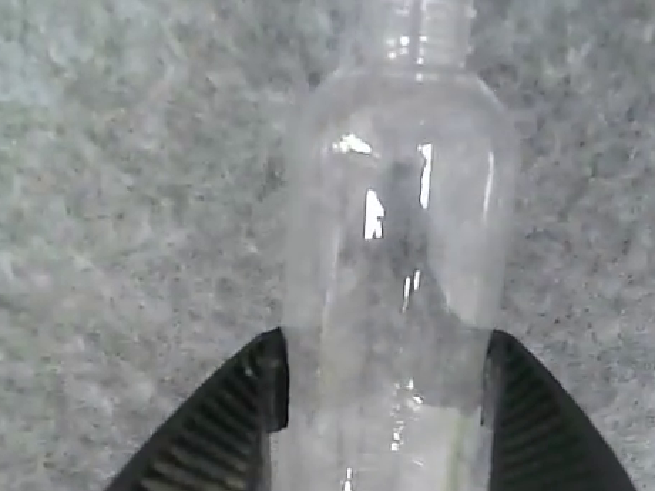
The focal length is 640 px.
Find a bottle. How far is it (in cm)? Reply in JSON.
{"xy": [405, 161], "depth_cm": 12.5}
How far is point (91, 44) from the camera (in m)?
0.123
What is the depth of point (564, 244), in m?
0.145
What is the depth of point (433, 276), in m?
0.132
